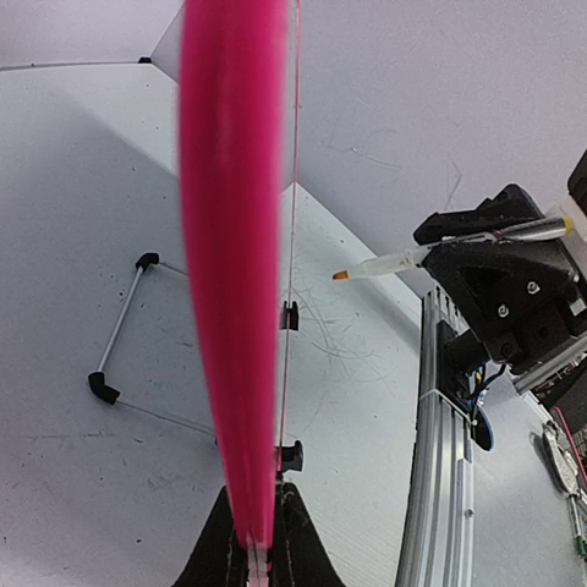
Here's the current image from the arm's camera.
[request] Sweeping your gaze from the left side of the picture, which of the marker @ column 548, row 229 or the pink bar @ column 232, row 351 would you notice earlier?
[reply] the pink bar
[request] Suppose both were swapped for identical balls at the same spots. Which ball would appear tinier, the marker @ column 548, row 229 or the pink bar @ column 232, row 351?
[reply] the marker
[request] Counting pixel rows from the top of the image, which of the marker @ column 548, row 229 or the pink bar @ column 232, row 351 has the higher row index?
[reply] the pink bar
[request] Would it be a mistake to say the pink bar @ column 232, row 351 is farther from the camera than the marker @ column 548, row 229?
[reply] yes
